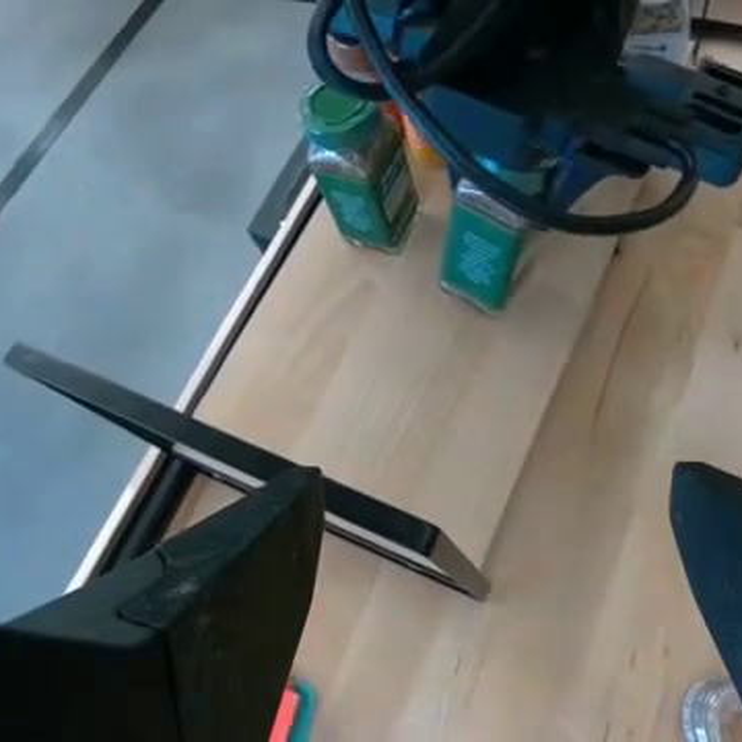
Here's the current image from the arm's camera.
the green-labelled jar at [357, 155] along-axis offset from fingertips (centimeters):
27.6
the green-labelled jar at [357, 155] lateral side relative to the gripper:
left
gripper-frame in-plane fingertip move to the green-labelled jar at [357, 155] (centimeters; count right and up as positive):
-4.9, 4.5
